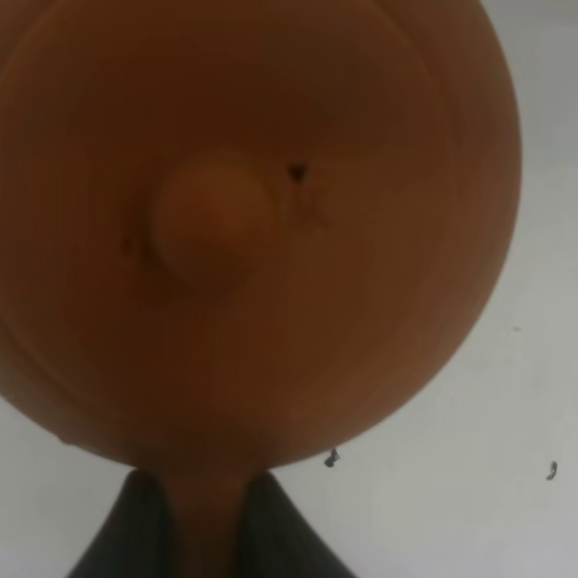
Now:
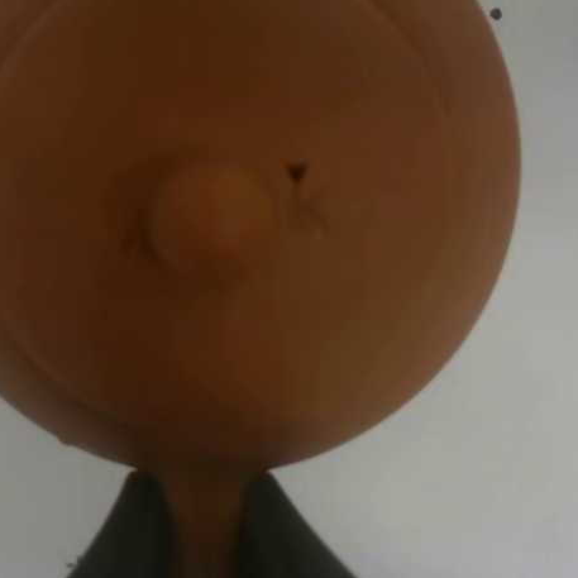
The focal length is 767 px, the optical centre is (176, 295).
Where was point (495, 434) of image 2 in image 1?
[440, 467]
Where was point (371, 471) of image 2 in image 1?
[337, 507]
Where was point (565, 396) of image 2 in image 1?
[497, 429]
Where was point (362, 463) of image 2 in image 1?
[329, 501]
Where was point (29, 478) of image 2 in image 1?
[40, 536]
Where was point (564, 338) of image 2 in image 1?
[488, 378]
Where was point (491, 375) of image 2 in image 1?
[430, 415]
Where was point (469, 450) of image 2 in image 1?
[420, 483]
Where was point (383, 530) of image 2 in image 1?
[355, 560]
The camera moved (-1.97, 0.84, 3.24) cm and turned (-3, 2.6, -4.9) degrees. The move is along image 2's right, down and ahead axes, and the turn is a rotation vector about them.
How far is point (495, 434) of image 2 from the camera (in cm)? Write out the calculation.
Match in image 1: (440, 467)
Lens distortion: small
Without the rotation = (440, 467) rotated by (3, -2.6, 4.9) degrees = (386, 443)
Parallax in x = 386 - 495 = -109 px
Pixels from centre = 386 - 176 = 210 px
Depth = (focal length · move right - pixels from centre · move ahead) / parallax = (767 · (-1.97) - 210 · 3.24) / (-109) = (-1510.99 - 680.4) / (-109) = -2191.39 / (-109) = 20.1 cm
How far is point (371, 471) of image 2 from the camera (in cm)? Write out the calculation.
Match in image 1: (337, 507)
Lens distortion: small
Without the rotation = (337, 507) rotated by (3, -2.6, 4.9) degrees = (283, 474)
Parallax in x = 283 - 371 = -88 px
Pixels from centre = 283 - 176 = 107 px
Depth = (focal length · move right - pixels from centre · move ahead) / parallax = (767 · (-1.97) - 107 · 3.24) / (-88) = (-1510.99 - 346.68) / (-88) = -1857.67 / (-88) = 21.1 cm
